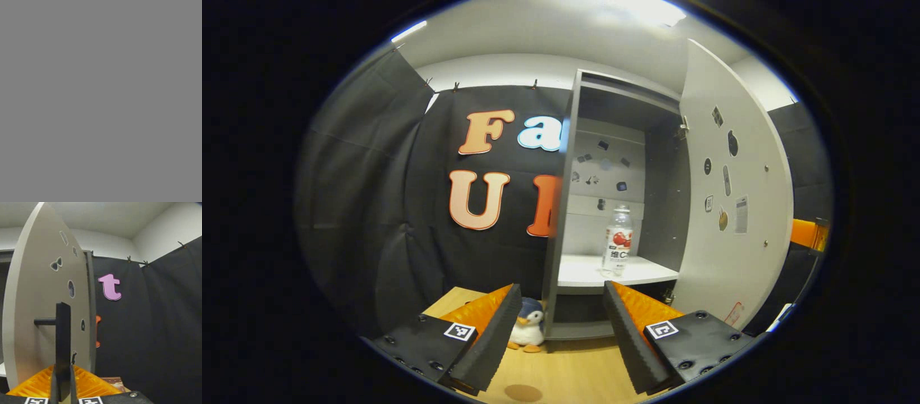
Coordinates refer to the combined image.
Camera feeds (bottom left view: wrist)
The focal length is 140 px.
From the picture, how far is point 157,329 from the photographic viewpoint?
41.11 inches

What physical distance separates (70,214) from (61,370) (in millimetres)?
2266

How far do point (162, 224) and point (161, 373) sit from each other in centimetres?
191.7

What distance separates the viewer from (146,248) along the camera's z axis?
194.9 centimetres

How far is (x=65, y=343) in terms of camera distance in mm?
125

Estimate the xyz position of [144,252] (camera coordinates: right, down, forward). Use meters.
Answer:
(0.727, -0.900, 2.019)

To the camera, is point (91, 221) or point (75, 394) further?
point (91, 221)

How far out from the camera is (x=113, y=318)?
1006mm

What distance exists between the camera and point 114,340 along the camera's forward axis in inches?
37.82

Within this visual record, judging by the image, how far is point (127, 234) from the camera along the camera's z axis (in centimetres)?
221.0

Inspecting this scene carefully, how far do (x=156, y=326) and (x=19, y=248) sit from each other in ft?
3.655

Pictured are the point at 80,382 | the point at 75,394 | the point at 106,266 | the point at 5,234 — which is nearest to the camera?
the point at 75,394

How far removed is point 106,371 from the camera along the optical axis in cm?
87.8

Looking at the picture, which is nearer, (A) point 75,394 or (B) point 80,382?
(A) point 75,394

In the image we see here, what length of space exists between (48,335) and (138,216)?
2289 millimetres

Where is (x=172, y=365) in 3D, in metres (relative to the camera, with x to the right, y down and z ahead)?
(0.561, 0.487, 0.840)

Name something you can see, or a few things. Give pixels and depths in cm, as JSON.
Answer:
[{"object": "slim black handle", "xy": [62, 344], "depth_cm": 12.2}]

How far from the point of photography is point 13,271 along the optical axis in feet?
0.369
